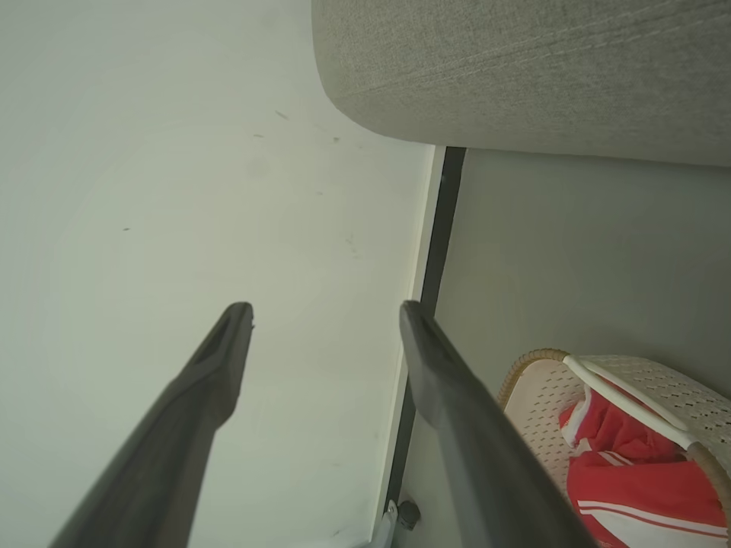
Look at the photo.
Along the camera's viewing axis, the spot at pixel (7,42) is 443 mm out.
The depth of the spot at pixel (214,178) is 593 mm.
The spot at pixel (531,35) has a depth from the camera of 170 mm.
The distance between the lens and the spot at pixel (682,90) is 143 mm.
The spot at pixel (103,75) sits 497 mm from the camera.
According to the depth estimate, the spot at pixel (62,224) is 540 mm from the camera.
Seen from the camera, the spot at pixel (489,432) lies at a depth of 70 mm.
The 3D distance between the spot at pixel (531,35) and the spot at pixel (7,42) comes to 633 mm.
